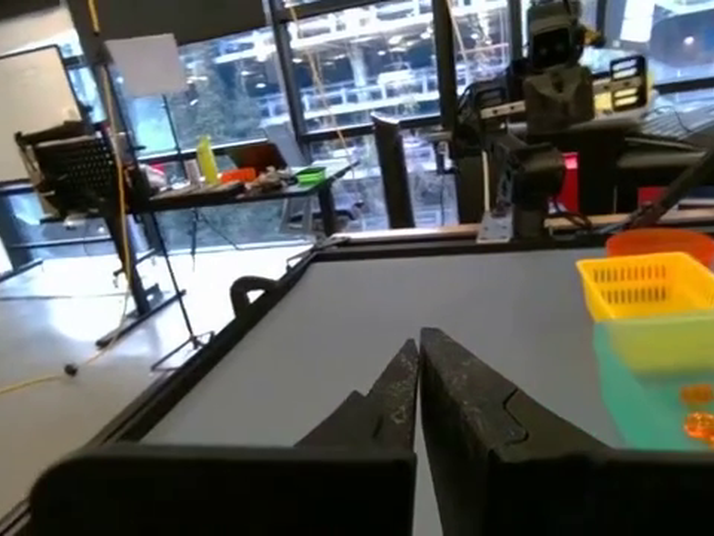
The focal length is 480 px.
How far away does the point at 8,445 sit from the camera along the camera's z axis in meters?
2.01

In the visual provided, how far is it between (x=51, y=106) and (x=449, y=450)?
4.24 metres

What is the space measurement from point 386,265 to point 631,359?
1.418 feet

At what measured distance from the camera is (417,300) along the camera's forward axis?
637 mm

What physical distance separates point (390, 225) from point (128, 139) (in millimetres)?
1307

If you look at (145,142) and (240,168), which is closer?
(240,168)

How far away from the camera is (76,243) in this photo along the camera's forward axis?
402.2 cm

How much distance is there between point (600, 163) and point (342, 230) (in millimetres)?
2058

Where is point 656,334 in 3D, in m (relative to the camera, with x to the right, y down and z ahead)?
(0.246, 0.054, 0.384)

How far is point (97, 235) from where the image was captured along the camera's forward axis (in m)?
4.00

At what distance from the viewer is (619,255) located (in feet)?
2.00

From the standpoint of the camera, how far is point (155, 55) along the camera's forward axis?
8.771 ft

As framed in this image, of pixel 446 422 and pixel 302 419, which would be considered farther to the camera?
pixel 302 419

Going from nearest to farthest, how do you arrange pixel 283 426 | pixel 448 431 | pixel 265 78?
1. pixel 448 431
2. pixel 283 426
3. pixel 265 78

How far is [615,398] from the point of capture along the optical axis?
35.8 cm

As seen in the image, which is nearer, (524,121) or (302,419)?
(302,419)

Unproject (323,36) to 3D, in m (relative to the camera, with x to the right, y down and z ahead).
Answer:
(-0.228, -1.576, 3.294)

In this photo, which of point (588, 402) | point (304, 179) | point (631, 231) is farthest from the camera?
point (304, 179)

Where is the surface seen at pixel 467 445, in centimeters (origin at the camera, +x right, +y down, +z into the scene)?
(1.7, 2.7, 7.2)

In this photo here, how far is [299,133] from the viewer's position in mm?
3553

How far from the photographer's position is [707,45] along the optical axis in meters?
2.75

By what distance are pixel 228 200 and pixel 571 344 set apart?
194.0 cm

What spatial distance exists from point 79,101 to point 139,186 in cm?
149.1
